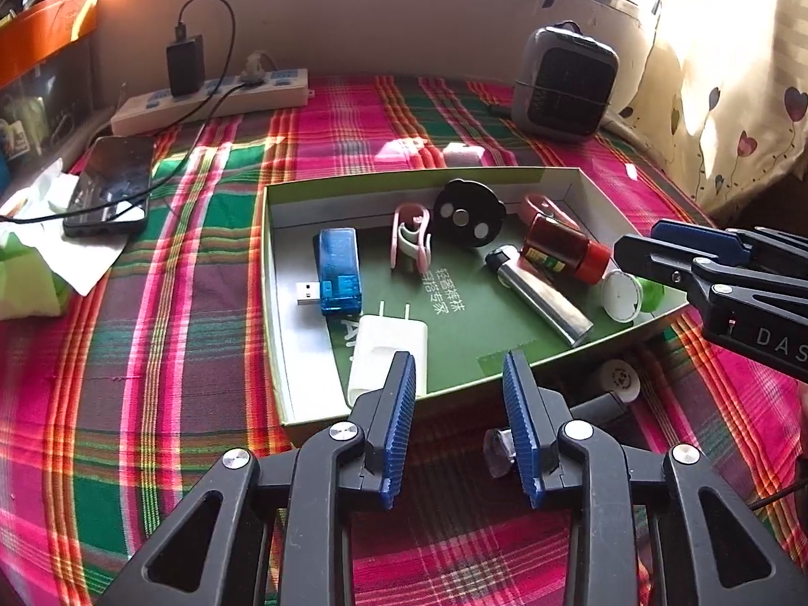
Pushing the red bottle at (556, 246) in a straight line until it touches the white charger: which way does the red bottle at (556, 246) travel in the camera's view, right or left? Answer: left
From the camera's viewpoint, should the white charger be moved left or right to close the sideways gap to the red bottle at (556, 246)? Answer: right
